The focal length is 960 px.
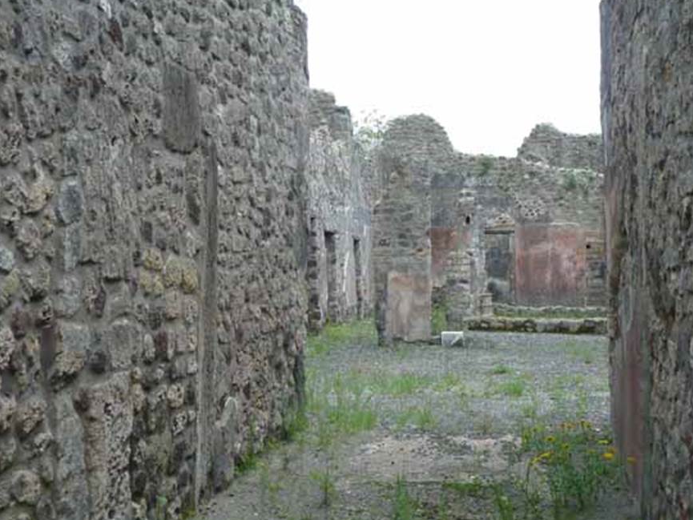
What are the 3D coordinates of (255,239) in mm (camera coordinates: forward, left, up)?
(5909, 557, 127)

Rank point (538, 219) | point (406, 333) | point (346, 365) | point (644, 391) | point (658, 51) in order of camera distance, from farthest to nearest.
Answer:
point (538, 219), point (406, 333), point (346, 365), point (644, 391), point (658, 51)

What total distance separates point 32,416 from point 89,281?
0.62 m

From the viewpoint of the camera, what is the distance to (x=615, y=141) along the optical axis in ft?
18.3

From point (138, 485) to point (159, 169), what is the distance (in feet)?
4.57

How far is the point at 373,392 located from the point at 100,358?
5393mm

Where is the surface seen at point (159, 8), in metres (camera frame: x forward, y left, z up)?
(4.44, 0.86, 1.16)

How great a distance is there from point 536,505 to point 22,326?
2.73 meters

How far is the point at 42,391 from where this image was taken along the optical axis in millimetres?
3261

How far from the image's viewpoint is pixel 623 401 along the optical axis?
5340 millimetres

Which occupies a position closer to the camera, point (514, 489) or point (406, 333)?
point (514, 489)

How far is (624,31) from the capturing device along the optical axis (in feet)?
16.2

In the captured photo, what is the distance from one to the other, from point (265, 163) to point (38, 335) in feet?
9.95

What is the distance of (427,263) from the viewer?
1445 cm

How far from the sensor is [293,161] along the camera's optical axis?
6715 mm

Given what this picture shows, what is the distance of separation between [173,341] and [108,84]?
4.28 ft

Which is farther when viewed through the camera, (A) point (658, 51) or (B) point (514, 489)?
(B) point (514, 489)

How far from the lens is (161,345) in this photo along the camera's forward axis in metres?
4.42

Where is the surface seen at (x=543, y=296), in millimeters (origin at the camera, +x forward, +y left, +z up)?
(22278, -4569, -836)

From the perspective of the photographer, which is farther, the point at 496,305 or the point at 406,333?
the point at 496,305

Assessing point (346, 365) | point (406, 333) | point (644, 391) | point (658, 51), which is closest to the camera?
point (658, 51)

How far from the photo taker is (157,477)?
4.32 meters

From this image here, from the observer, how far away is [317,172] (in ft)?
56.3
